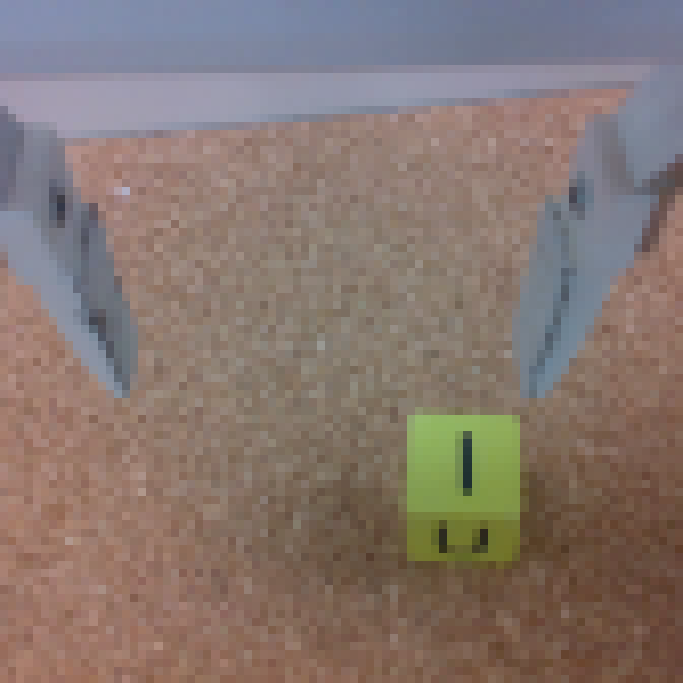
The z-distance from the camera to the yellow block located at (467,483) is 24.8 cm.
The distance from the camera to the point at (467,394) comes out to 30.8 cm.
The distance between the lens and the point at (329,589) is 26.7 cm.
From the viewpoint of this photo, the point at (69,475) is 29.8 cm away.
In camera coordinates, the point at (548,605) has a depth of 26.0 cm.
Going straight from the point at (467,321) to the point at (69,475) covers 15.5 cm.
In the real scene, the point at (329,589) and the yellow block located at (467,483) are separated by 5.8 cm, point to point.
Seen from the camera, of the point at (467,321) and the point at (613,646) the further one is the point at (467,321).
